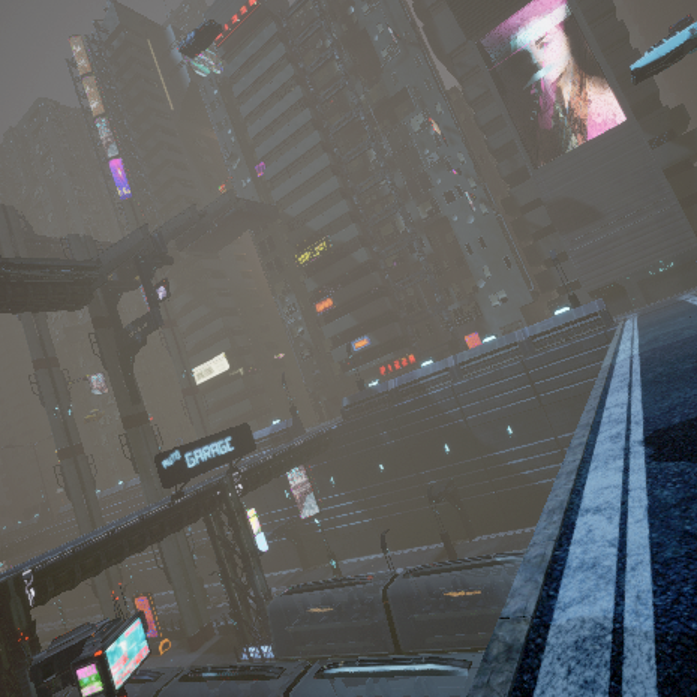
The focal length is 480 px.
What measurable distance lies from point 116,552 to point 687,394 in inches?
1118

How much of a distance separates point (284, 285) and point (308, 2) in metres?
34.6

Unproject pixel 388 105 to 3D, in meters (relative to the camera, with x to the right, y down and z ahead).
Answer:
(4.67, -28.08, 53.18)

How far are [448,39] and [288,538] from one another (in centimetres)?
5407

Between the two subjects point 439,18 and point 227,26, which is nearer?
point 439,18

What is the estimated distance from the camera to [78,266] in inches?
1384

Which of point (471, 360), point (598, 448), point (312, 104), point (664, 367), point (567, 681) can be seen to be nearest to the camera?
point (567, 681)

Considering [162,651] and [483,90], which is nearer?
[162,651]

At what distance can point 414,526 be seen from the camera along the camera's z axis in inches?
1673

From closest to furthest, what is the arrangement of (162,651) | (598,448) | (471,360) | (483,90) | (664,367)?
(598,448)
(664,367)
(471,360)
(162,651)
(483,90)

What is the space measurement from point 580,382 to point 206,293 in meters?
52.4

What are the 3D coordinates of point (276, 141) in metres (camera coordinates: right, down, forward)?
(-8.71, -25.29, 56.69)

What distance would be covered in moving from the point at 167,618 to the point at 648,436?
182 ft

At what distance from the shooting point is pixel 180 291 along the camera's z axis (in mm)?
72884

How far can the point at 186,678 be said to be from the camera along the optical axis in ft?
75.2

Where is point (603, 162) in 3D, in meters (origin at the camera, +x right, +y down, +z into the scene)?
(22.46, -16.50, 40.78)

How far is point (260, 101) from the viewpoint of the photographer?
5725 cm

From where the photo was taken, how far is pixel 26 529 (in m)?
79.3

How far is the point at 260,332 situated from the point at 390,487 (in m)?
37.5

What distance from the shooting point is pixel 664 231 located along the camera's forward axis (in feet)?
129

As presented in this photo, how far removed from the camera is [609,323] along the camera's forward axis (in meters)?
32.9

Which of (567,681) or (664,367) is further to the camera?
(664,367)

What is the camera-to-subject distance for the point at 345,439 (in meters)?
44.9
